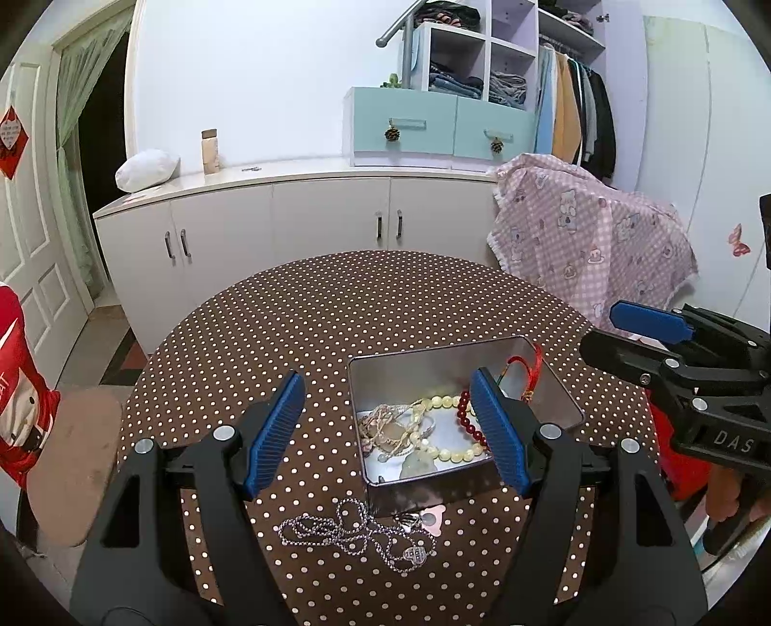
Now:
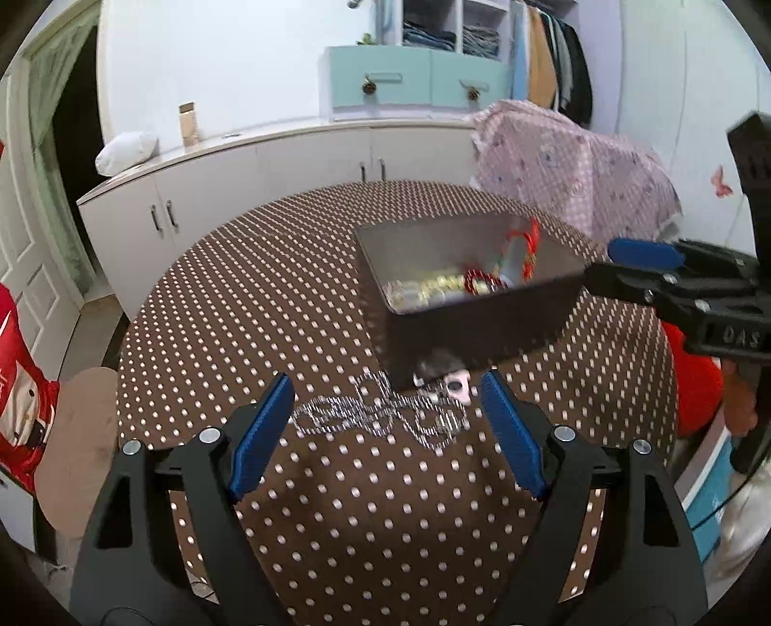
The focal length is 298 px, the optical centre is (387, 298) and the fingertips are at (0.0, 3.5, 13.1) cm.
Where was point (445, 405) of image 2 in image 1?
[417, 535]
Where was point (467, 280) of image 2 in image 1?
[462, 402]
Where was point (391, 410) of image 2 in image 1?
[366, 535]
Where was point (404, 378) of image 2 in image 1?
[383, 506]
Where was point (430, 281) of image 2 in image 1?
[424, 401]
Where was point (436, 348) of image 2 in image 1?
[416, 484]
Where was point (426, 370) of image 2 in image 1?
[405, 502]
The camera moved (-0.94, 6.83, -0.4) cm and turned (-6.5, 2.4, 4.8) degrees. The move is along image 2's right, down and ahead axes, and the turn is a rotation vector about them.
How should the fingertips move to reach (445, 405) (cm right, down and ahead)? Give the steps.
Same point in image 1: (417, 535)
Lens distortion: too large to triangulate
Estimated depth ≈ 16.5 cm
Right of the camera ≈ 3.5 cm
Down from the camera ≈ 6.3 cm
Offset = (right, down, depth) − fingertips = (3.5, 6.3, 16.5) − (0.0, 3.5, 13.1) = (3.5, 2.8, 3.4) cm
Between the fingers? no
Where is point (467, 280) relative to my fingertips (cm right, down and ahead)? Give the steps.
Same point in image 1: (462, 402)
Lens distortion: too large to triangulate
Estimated depth ≈ 23.7 cm
Right of the camera ≈ 6.6 cm
Down from the camera ≈ -1.5 cm
Offset = (right, down, depth) − fingertips = (6.6, -1.5, 23.7) − (0.0, 3.5, 13.1) = (6.6, -5.0, 10.6) cm
Between the fingers? no
